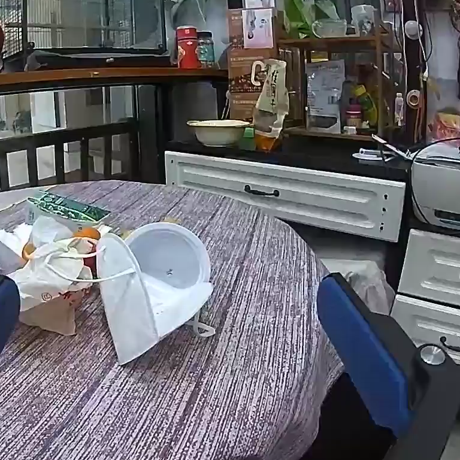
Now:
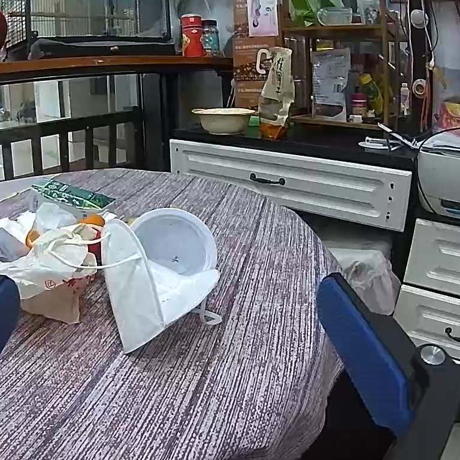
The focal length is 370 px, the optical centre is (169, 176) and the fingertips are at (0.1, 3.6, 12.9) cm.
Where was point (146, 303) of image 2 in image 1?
[141, 315]
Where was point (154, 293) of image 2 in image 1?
[148, 306]
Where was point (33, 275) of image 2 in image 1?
[29, 288]
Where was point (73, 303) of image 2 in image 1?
[69, 316]
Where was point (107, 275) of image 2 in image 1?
[102, 288]
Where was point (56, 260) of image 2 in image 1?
[52, 273]
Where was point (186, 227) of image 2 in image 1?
[180, 241]
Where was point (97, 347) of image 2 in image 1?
[92, 359]
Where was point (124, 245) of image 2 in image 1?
[119, 259]
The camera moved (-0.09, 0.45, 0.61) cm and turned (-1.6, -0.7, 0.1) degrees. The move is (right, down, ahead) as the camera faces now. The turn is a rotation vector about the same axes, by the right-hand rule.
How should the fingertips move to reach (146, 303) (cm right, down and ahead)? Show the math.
In image 1: (141, 315)
Lens distortion: small
Without the rotation = (141, 315) rotated by (1.6, 0.7, -0.1) degrees = (146, 303)
Parallax in x = 146 − 146 = 0 px, too small to triangulate
Estimated depth ≈ 25.3 cm
Right of the camera ≈ -1.6 cm
Down from the camera ≈ 9.1 cm
Offset = (right, down, depth) − fingertips = (-1.6, 9.1, 25.3) − (0.1, 3.6, 12.9) = (-1.7, 5.5, 12.4) cm
Would the fingertips close on that exact spot? no
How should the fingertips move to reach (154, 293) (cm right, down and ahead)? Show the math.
In image 1: (148, 306)
Lens distortion: small
Without the rotation = (148, 306) rotated by (1.6, 0.7, -0.1) degrees = (153, 294)
Parallax in x = 153 − 154 = -1 px, too small to triangulate
Estimated depth ≈ 25.1 cm
Right of the camera ≈ -1.1 cm
Down from the camera ≈ 8.3 cm
Offset = (right, down, depth) − fingertips = (-1.1, 8.3, 25.1) − (0.1, 3.6, 12.9) = (-1.2, 4.7, 12.2) cm
Would the fingertips close on that exact spot? no
